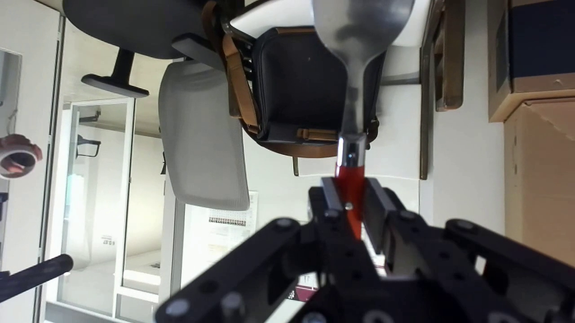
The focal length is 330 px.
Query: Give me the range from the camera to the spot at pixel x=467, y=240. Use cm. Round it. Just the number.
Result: 11
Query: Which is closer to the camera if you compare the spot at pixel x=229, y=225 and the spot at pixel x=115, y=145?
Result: spot at pixel x=229, y=225
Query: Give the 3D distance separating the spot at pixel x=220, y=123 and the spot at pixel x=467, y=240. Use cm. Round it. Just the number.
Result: 121
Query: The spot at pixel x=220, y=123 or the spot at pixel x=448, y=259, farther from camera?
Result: spot at pixel x=220, y=123
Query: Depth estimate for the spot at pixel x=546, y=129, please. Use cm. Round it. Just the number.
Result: 72
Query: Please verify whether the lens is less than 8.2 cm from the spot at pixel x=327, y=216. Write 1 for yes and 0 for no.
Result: 0
